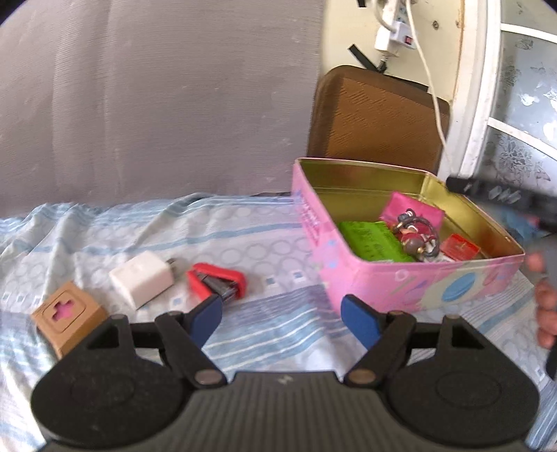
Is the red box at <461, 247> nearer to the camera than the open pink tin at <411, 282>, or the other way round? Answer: The open pink tin is closer.
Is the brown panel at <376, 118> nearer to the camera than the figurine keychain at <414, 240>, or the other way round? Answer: The figurine keychain is closer.
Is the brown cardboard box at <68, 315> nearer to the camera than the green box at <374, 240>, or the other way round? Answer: The brown cardboard box is closer.
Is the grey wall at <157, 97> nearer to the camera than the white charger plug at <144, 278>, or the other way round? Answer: The white charger plug is closer.
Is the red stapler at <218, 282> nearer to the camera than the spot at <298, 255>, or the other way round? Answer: The red stapler at <218, 282> is closer.
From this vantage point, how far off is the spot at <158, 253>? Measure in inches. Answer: The depth is 11.6 inches.
